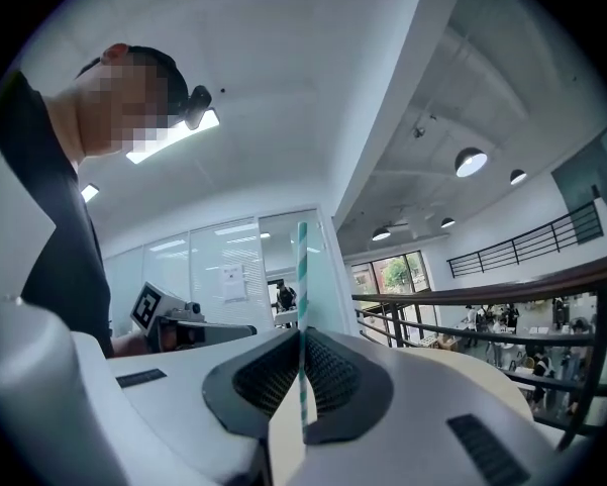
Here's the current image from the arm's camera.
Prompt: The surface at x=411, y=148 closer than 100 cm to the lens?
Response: No.

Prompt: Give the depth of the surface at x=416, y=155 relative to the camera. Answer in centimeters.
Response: About 270.2 cm from the camera.

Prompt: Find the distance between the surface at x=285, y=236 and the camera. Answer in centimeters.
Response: It's roughly 251.9 cm from the lens.

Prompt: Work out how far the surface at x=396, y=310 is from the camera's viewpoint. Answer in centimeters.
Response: Close to 112.1 cm.

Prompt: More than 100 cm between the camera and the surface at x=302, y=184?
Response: Yes.

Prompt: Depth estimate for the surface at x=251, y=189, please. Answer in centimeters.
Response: The camera is 223.1 cm from the surface at x=251, y=189.

